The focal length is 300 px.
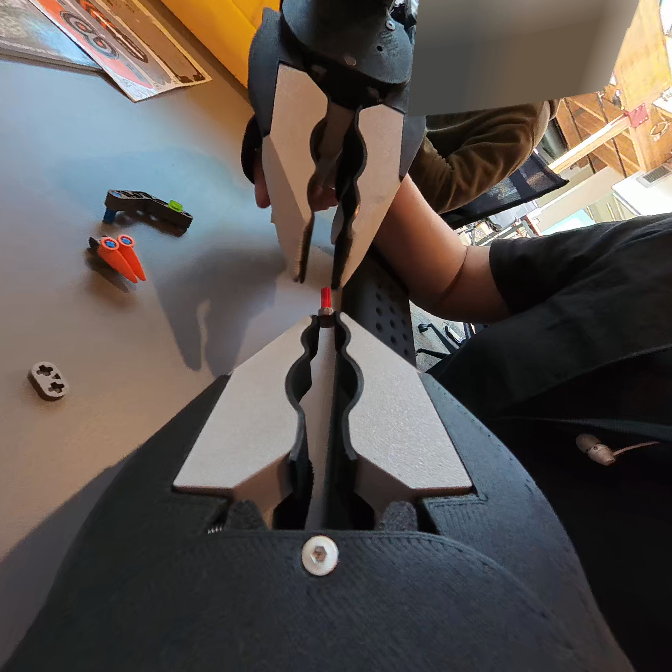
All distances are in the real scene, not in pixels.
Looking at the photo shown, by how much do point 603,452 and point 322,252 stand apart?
27.7cm

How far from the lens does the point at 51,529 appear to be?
0.102 meters

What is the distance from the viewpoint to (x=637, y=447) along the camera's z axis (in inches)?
7.74

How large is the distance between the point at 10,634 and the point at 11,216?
160 millimetres

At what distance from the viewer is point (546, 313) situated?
295 millimetres

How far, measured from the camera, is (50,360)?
123mm

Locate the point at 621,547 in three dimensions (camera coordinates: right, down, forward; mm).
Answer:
(167, 124, 179)

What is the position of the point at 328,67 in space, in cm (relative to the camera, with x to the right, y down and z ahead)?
(-0.4, -13.4, 15.5)

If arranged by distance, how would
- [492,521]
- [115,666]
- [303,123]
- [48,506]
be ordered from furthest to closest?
[303,123] → [48,506] → [492,521] → [115,666]

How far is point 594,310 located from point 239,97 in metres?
0.414

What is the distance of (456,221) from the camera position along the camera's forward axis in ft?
3.578

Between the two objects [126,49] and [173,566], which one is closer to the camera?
[173,566]

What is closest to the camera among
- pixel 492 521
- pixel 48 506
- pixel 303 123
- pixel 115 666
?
pixel 115 666

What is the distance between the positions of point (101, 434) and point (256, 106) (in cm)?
15.8

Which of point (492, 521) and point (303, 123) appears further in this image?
point (303, 123)

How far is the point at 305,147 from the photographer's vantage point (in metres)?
0.140

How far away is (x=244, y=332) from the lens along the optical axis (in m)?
0.202

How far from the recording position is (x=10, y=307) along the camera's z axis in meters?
0.122

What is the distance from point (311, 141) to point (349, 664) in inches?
6.83

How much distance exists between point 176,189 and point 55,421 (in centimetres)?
17.0

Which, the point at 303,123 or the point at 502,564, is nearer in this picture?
the point at 502,564

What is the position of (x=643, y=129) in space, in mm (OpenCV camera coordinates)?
(4615, -3098, 4766)

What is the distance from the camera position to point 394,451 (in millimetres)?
71
